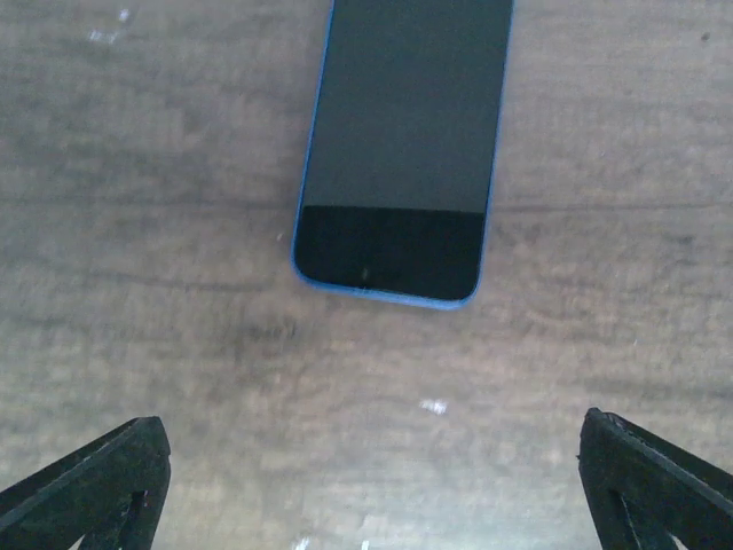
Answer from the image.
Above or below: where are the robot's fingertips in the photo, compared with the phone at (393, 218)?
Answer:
In the photo, the robot's fingertips are below the phone at (393, 218).
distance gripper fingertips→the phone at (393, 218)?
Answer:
The phone at (393, 218) is 9.2 centimetres away.
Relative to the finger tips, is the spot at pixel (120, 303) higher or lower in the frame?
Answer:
In the frame, the spot at pixel (120, 303) appears higher than the finger tips.
